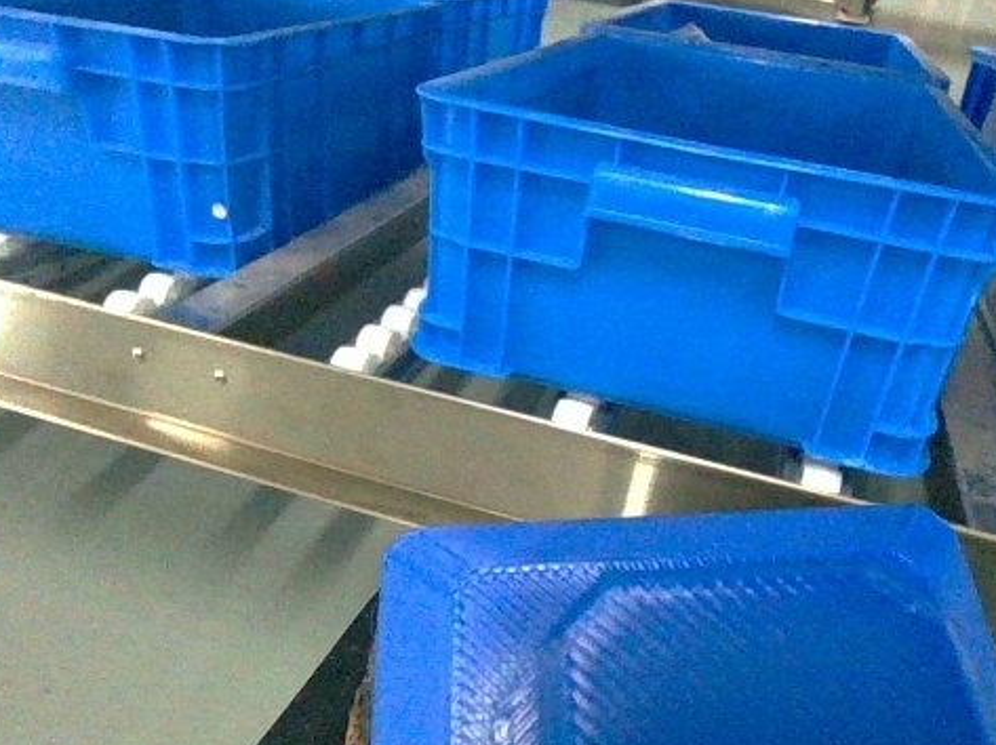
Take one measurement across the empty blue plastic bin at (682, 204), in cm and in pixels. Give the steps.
Physical size ≈ 29.7 cm
Edge pixels: (424, 140), (986, 281)
Size in pixels = sqrt((986 - 424)^2 + (281 - 140)^2) = 579 px
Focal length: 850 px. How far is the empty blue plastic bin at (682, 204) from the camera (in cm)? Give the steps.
Depth = focal length * physical size / size in pixels = 850 * 29.7 / 579 = 43.6 cm
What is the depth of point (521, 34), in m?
1.141
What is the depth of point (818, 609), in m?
0.066
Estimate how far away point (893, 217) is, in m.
0.407
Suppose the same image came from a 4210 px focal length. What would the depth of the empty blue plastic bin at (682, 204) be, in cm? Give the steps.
Depth = focal length * physical size / size in pixels = 4210 * 29.7 / 579 = 216.0 cm
